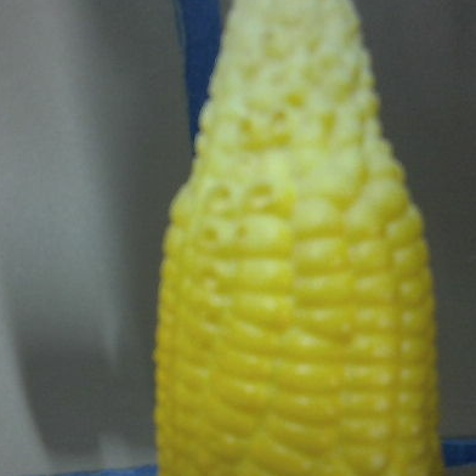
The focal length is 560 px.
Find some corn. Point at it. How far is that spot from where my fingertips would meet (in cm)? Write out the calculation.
Where the fingertips would meet: pixel (274, 454), depth ≈ 16.0 cm
Corn: pixel (300, 323), depth ≈ 8.9 cm
Ahead = object depth - fingertip depth = 8.9 - 16.0 = -7.1 cm
Right of the fingertips ≈ -0.1 cm
Down from the fingertips ≈ -4.6 cm
Total distance = √(ahead² + right² + down²) = √((-7.1)² + (-0.1)² + (-4.6)²) = 8.5 cm
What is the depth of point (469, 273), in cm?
14.4
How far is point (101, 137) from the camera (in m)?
0.136
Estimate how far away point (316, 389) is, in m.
0.089
